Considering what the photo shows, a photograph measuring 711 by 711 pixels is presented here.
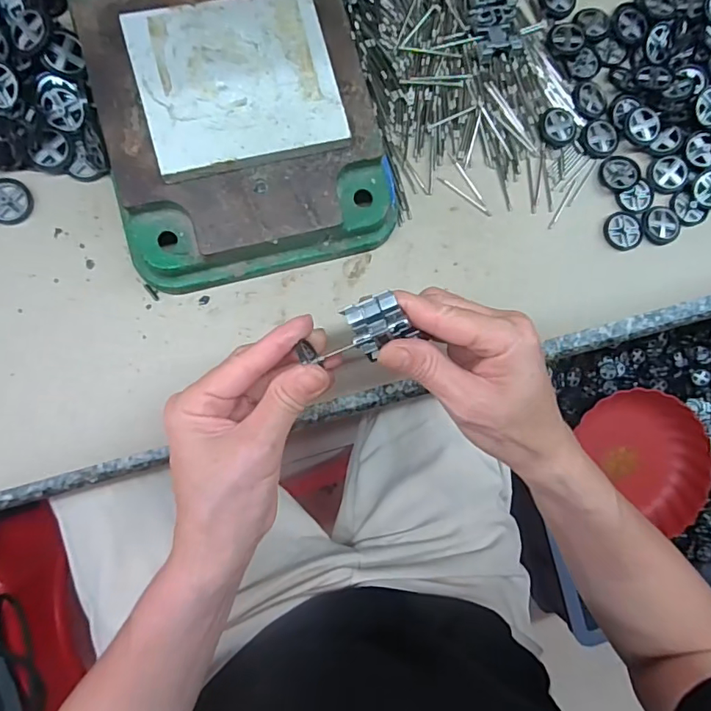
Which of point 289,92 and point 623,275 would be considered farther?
point 623,275

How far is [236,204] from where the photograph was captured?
28.4 cm

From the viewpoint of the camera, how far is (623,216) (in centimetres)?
35.5

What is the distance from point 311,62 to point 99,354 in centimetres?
21.2

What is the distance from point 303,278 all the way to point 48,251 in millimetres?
157

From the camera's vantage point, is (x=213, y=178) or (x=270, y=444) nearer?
(x=270, y=444)

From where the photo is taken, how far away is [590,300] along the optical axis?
0.35 meters

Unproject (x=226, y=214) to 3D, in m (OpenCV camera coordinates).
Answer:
(-0.073, -0.080, 0.283)

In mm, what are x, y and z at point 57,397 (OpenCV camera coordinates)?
(-180, 25, 302)

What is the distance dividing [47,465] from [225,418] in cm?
13.0

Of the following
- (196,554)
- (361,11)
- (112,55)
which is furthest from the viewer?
(361,11)

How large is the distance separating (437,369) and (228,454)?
0.11 m

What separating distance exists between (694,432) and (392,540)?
571mm

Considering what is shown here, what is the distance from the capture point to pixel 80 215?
1.021 ft

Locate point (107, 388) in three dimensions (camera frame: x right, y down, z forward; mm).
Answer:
(-150, 20, 303)

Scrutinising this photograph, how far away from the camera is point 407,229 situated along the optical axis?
0.34 metres

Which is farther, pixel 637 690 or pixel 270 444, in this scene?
pixel 637 690

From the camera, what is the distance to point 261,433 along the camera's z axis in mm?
241

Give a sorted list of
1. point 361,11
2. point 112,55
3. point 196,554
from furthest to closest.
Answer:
point 361,11, point 112,55, point 196,554

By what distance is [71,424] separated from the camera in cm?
30.1

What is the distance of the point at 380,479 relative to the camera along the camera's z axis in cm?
52.7

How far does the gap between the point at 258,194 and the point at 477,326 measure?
0.476ft

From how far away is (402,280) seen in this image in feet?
1.10
